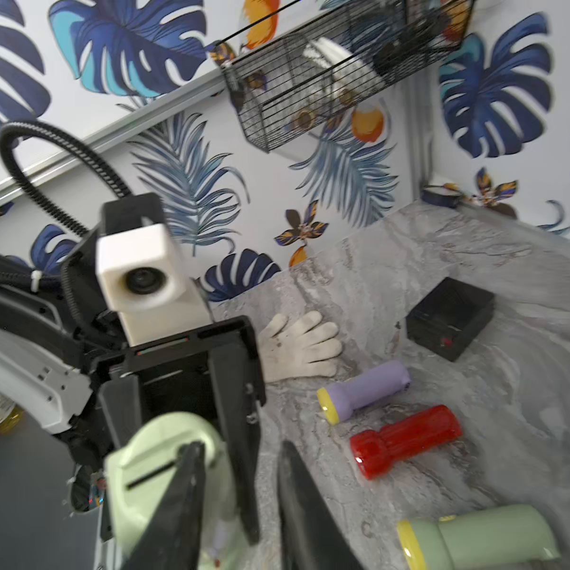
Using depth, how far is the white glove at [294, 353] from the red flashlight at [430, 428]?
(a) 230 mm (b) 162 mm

a

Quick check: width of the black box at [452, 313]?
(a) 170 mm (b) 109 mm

b

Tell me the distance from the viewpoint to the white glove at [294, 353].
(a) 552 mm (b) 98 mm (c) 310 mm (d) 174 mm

a

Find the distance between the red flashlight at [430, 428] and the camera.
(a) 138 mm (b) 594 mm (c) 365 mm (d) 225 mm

c

